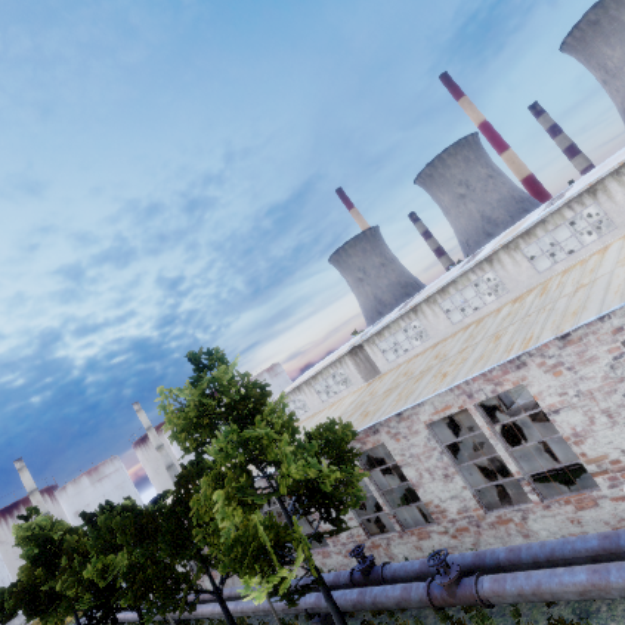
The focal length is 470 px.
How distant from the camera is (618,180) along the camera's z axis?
28.6 metres

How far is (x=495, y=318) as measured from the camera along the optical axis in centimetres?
1756

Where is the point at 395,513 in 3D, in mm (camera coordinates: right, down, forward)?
(2974, 7264, 17819)

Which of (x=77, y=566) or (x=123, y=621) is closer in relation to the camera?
(x=77, y=566)

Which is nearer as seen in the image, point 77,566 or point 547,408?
point 547,408

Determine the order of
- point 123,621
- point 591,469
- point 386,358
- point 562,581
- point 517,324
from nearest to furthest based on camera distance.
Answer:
point 562,581 < point 591,469 < point 517,324 < point 123,621 < point 386,358

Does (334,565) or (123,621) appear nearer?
(334,565)

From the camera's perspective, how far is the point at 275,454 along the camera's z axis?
44.5ft

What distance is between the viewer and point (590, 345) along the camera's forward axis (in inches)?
450

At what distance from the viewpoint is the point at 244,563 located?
1205 centimetres

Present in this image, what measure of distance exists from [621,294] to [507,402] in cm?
1788

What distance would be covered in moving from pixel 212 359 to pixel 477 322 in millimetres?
10693

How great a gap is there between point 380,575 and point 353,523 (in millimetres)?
3886

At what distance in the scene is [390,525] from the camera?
73.0 feet

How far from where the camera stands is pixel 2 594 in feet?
198

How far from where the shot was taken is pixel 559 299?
46.5 ft

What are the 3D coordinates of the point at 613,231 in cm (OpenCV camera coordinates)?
(1862, -509, 2961)

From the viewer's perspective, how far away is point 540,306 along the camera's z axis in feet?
48.9

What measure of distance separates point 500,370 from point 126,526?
800 inches

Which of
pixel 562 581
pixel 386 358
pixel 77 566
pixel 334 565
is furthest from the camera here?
pixel 386 358

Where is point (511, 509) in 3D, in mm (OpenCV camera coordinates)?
(5819, 5722, 14462)

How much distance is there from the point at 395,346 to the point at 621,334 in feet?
107

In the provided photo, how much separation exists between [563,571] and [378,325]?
117 ft
